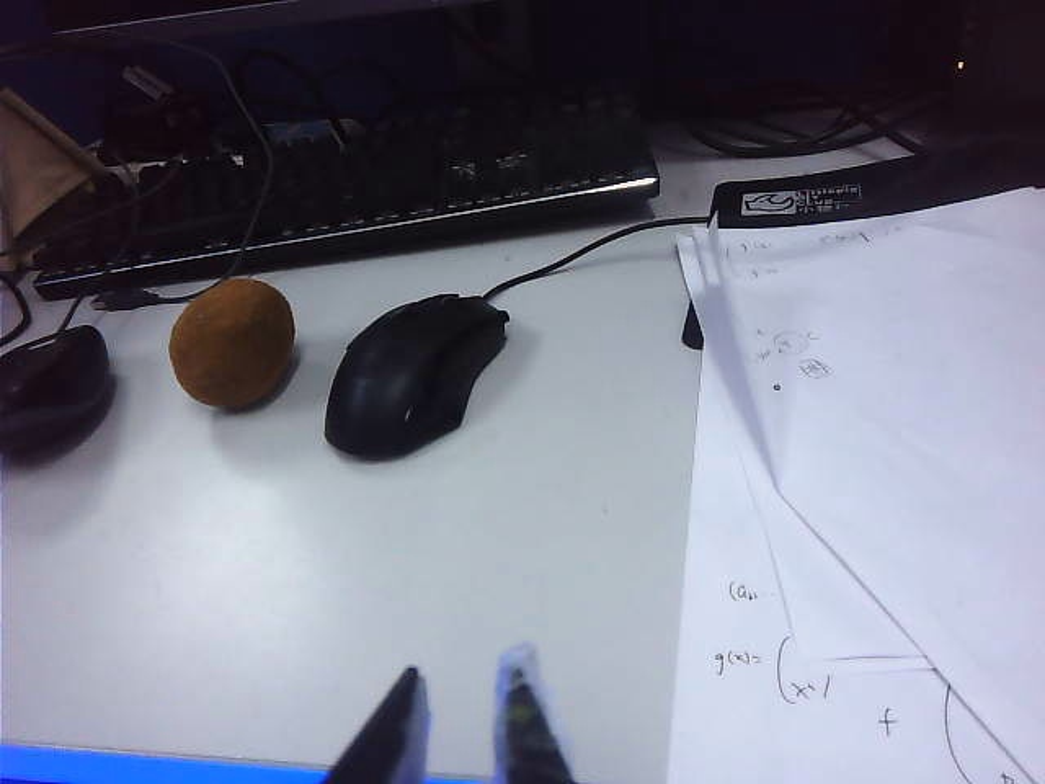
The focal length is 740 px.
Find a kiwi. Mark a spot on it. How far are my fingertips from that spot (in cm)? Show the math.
Where the fingertips would meet: at (462, 678), depth ≈ 9.6 cm
Kiwi: at (232, 342), depth ≈ 35.5 cm
Ahead = object depth − fingertip depth = 35.5 − 9.6 = 25.9 cm
Right of the fingertips ≈ -13.4 cm
Down from the fingertips ≈ -6.0 cm
Straight-line distance = √(ahead² + right² + down²) = √(25.9² + (-13.4)² + (-6.0)²) = 29.8 cm
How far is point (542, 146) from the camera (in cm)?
51.8
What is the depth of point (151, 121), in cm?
61.5
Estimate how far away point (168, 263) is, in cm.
50.1
